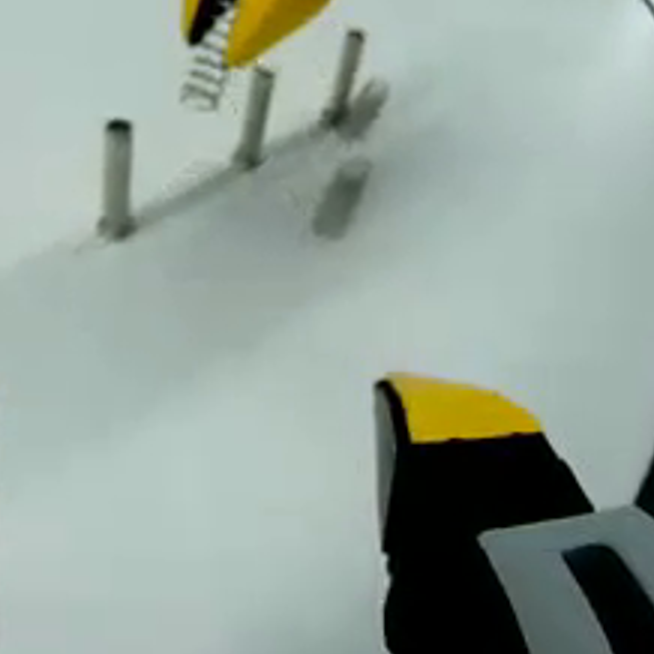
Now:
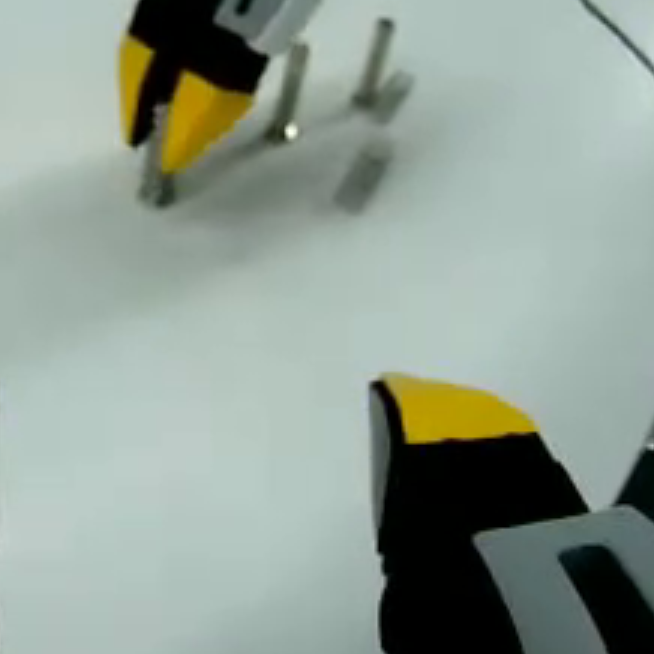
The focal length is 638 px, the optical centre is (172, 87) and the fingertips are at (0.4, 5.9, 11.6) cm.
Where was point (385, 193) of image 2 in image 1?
[367, 213]
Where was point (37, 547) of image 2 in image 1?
[35, 577]
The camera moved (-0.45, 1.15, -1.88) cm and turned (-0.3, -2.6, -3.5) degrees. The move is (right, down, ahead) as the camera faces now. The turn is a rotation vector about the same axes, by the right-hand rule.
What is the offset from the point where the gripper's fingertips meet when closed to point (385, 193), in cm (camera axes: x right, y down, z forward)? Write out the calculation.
In image 1: (367, 213)
Lens distortion: small
Corrected for the turn = (367, 213) rotated by (0.3, 2.6, 3.5) degrees = (391, 224)
Disparity in y = 224 - 193 = 31 px
Pixels from centre = 224 - 87 = 137 px
Depth = (focal length * move down - pixels from centre * move ahead) / disparity = (638 * 1.15 - 137 * (-1.88)) / 31 = (733.7 - (-257.56)) / 31 = 991.26 / 31 = 32.0 cm
Right of the camera ~ 11.2 cm
Down from the camera ~ 5.6 cm
Offset = (right, down, depth) - fingertips = (11.2, 5.6, 32.0) - (0.4, 5.9, 11.6) = (10.8, -0.3, 20.4) cm
Between the fingers? no
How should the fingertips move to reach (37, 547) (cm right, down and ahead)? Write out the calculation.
In image 1: (35, 577)
Lens distortion: too large to triangulate
Depth by eye ~ 15.5 cm
Right of the camera ~ -4.1 cm
Down from the camera ~ 14.1 cm
Offset = (right, down, depth) - fingertips = (-4.1, 14.1, 15.5) - (0.4, 5.9, 11.6) = (-4.5, 8.2, 3.9) cm
Between the fingers? no
